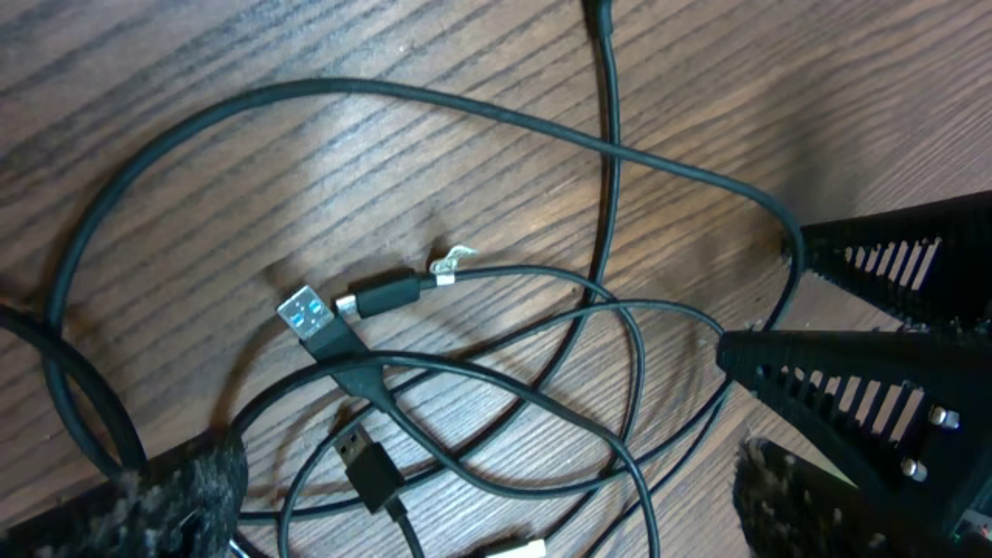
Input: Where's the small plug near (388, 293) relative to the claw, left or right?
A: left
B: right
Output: A
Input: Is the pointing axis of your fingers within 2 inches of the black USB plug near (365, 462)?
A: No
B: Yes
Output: A
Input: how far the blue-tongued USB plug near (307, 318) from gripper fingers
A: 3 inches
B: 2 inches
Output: A
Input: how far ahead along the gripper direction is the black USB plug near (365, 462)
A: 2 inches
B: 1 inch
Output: A
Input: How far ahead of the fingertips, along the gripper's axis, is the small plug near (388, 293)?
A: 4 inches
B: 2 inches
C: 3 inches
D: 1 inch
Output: C
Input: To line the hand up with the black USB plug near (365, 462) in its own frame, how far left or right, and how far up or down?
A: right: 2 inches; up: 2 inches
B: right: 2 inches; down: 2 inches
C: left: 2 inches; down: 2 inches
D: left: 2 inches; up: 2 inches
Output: C
